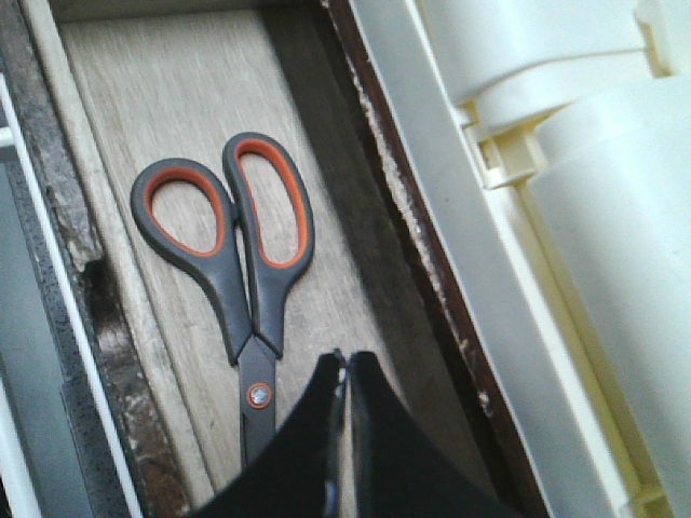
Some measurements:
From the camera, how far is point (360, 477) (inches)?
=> 3.6 in
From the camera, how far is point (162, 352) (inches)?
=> 7.2 in
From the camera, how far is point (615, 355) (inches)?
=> 5.4 in
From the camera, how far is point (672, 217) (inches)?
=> 5.1 in
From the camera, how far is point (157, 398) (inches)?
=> 7.0 in
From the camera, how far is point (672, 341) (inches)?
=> 5.0 in
